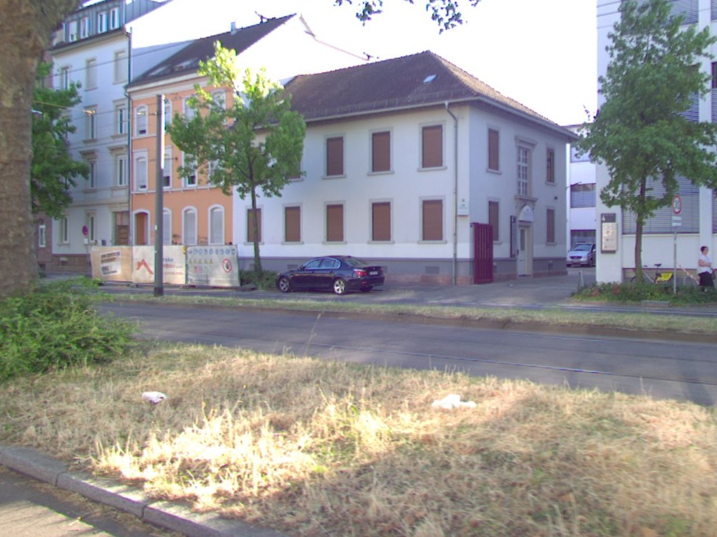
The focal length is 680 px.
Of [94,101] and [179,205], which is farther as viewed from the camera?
[94,101]

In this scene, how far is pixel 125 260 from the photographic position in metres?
33.8

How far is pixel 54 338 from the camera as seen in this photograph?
25.2 feet

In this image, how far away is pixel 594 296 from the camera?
2108cm

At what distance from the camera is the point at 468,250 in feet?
96.0

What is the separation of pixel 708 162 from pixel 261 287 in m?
18.1

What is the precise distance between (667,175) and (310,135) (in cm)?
1914

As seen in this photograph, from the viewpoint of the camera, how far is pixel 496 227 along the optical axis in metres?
31.4

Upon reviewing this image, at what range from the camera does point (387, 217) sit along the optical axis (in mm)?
31785

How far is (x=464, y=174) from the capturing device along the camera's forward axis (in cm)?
2924

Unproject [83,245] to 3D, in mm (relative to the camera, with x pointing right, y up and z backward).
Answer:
(-15787, 1301, -40570)

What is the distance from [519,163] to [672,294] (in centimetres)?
1510

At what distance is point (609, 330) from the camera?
12.3 m

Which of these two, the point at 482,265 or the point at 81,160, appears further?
the point at 81,160

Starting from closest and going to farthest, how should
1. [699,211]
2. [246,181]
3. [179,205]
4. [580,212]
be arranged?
1. [699,211]
2. [246,181]
3. [179,205]
4. [580,212]

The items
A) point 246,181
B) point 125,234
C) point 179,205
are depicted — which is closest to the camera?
point 246,181

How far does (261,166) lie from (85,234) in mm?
15715

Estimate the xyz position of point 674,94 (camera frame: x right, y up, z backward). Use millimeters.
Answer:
(8913, 4754, -18533)

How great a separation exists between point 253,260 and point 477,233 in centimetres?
1006

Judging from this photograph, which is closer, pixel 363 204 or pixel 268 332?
pixel 268 332

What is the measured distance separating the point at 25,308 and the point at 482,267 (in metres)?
23.7

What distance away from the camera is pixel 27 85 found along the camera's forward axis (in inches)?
328

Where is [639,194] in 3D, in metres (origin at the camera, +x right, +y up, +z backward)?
(8.71, 2.21, -20.54)
